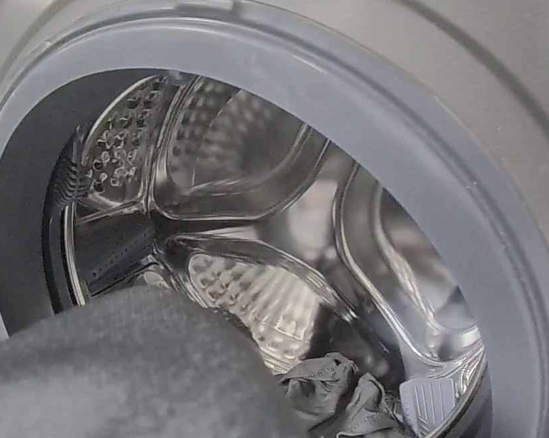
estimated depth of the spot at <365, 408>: 0.306 metres
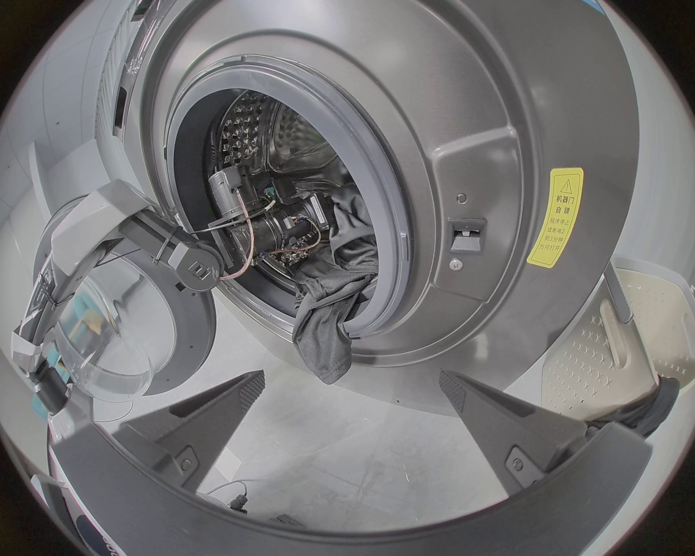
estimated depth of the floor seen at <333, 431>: 0.400 metres
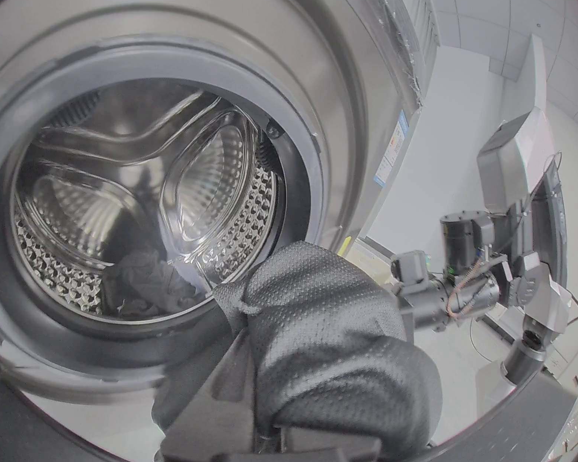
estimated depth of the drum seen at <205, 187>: 0.413 metres
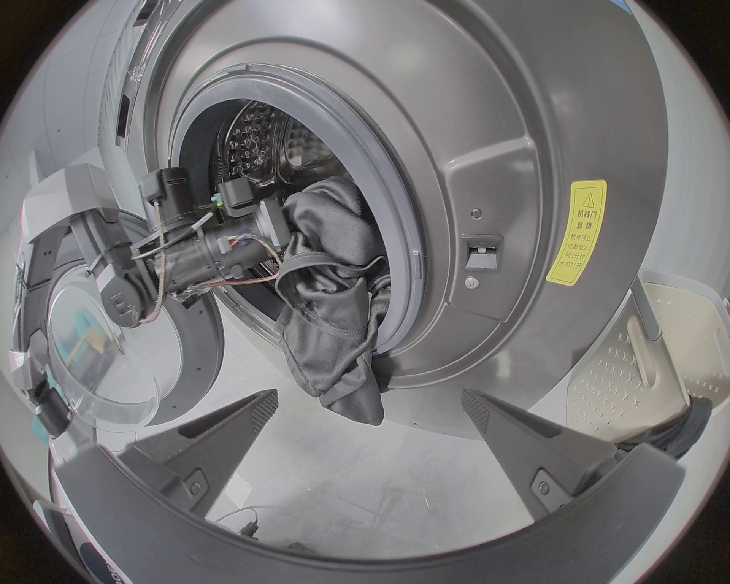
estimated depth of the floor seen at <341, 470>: 0.369 metres
